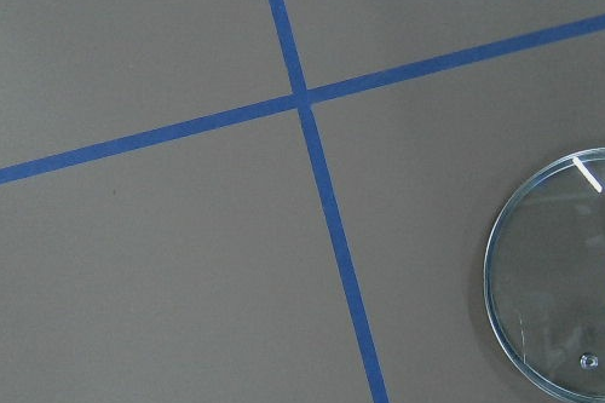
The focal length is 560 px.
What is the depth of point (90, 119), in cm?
38.4
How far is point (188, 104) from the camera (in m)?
0.384
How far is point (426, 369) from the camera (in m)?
0.379
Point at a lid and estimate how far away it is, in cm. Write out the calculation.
Pixel: (571, 249)
Endpoints: (569, 155), (569, 401)
Size in pixels = 401 - 155 = 246 px
Physical size: about 16.4 cm
Depth = focal length * physical size / size in pixels = 560 * 16.4 / 246 = 37.3 cm
